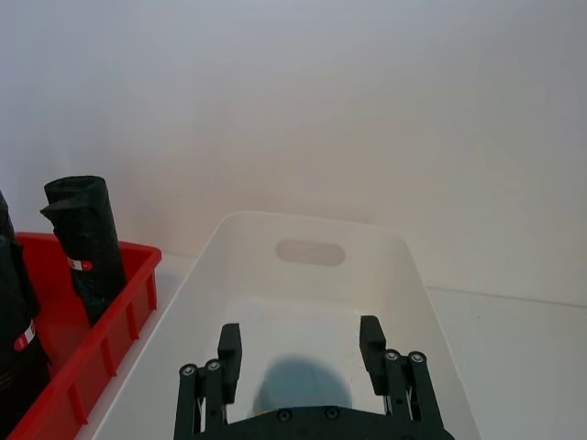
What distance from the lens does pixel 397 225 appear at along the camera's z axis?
1.511 feet

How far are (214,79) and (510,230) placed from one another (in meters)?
0.398

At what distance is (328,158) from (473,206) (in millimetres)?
186

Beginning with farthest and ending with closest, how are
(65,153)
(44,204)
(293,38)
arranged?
1. (44,204)
2. (65,153)
3. (293,38)

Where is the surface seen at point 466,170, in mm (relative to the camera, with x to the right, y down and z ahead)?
(201, -58, 415)

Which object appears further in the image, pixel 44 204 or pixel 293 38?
pixel 44 204

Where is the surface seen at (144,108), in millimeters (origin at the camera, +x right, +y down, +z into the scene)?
(-174, -132, 424)

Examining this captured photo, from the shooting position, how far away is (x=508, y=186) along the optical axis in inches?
16.45

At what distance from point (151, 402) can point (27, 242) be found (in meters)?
0.283

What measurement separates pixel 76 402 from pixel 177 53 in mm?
343

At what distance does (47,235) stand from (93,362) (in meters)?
0.195

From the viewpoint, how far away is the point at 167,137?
1.437ft

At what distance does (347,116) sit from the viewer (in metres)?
0.402

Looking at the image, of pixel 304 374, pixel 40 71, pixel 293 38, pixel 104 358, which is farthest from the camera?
pixel 40 71

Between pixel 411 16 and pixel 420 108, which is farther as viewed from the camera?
pixel 420 108

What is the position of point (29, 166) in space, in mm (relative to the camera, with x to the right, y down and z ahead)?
(-350, -72, 476)

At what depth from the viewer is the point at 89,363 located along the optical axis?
285 millimetres

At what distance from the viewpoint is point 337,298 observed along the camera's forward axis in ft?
1.405

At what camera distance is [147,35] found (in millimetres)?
385

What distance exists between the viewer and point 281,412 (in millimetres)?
111

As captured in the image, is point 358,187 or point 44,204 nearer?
point 358,187

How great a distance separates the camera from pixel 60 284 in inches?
16.52

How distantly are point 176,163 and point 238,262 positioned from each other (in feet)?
0.502
